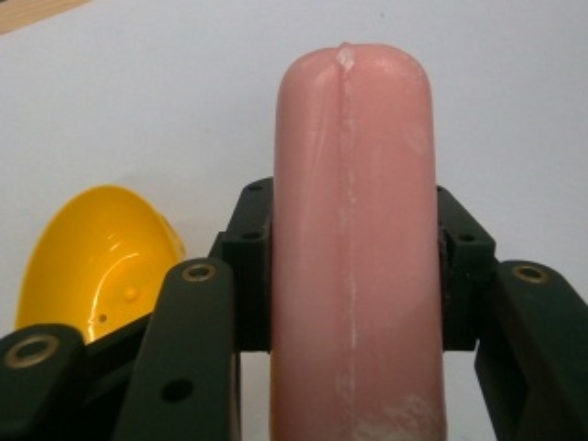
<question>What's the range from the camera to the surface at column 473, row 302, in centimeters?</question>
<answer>It's roughly 7.7cm from the lens.</answer>
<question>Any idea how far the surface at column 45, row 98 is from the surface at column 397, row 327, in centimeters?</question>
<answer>My estimate is 30.7cm.</answer>
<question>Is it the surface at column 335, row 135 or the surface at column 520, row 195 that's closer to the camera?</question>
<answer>The surface at column 335, row 135 is the nearer one.</answer>
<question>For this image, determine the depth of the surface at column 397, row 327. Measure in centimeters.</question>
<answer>That's 6.1cm.</answer>
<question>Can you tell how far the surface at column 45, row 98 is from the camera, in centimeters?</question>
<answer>28.3cm from the camera.</answer>
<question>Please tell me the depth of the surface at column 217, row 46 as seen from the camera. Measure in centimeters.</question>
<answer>Close to 29.9cm.</answer>
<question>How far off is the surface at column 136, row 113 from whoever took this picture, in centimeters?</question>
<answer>Around 27.7cm.</answer>
